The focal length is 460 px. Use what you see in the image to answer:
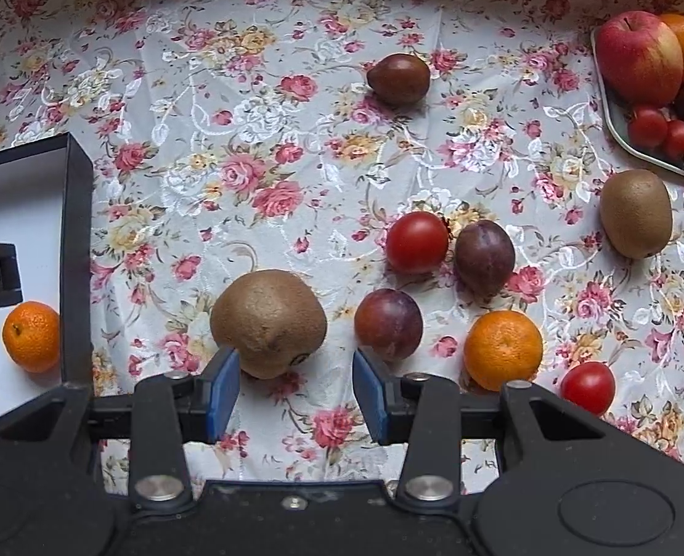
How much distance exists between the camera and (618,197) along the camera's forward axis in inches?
9.42

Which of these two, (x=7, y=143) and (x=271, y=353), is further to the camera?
(x=7, y=143)

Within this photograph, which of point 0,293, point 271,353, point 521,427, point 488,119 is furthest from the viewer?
point 488,119

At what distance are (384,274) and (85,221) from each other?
0.584 ft

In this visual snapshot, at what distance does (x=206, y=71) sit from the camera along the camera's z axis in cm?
28.8

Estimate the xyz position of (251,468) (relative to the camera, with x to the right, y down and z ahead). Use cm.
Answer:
(-4.4, 9.7, 21.7)

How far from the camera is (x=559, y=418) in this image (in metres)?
0.080

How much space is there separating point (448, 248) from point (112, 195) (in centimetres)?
20.3

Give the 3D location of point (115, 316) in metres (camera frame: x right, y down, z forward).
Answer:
(-0.125, 0.023, 0.234)

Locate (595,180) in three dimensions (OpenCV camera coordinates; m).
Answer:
(0.175, -0.063, 0.276)

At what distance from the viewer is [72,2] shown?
288 mm

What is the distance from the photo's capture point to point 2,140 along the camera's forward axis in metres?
0.270

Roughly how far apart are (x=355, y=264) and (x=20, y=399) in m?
0.214

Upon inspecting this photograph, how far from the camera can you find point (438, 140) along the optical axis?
27.8 cm

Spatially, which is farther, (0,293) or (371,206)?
(371,206)

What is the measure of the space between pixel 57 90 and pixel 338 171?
23.2cm

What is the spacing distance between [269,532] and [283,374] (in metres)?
0.183

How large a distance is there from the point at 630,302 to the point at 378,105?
0.208 m

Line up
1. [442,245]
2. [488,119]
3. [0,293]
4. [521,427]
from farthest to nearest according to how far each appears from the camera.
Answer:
[488,119]
[442,245]
[0,293]
[521,427]

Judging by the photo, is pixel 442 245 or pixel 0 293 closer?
pixel 0 293

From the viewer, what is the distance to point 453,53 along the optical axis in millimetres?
302

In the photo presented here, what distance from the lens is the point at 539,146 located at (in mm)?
281

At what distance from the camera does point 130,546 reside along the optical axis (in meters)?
0.045
